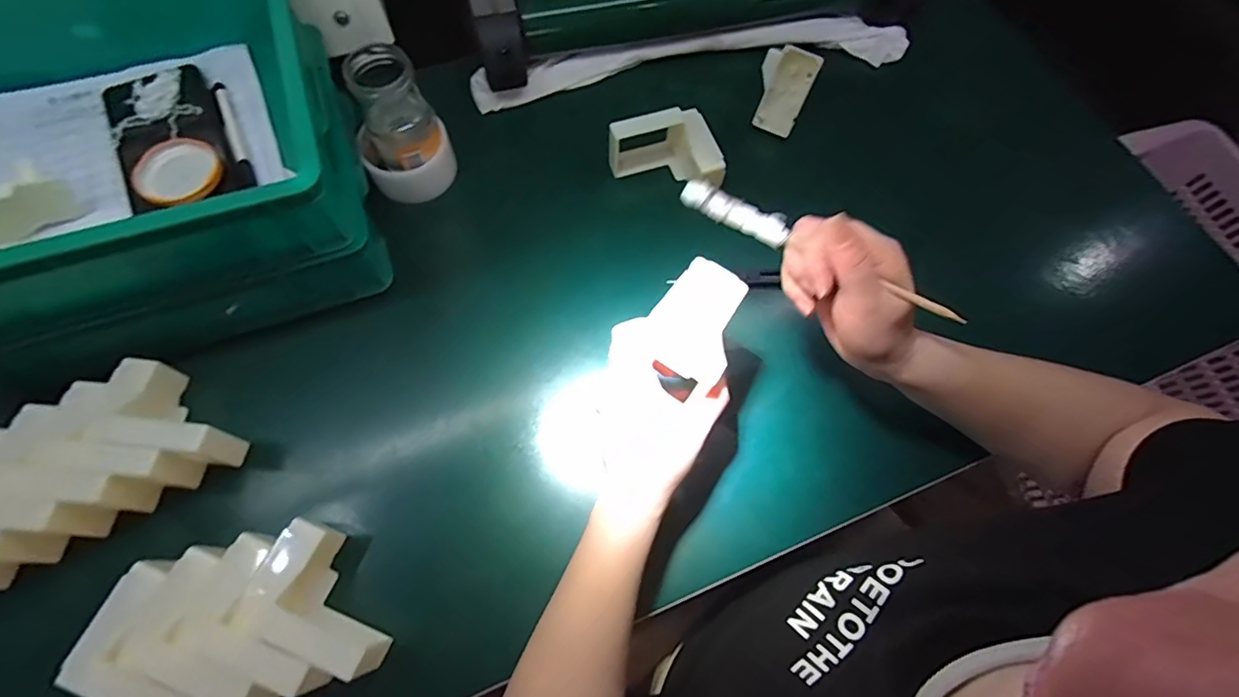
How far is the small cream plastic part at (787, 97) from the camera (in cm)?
54.5
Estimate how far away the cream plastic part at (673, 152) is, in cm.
53.0
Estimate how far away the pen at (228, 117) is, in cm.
44.7
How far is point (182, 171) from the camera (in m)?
0.40
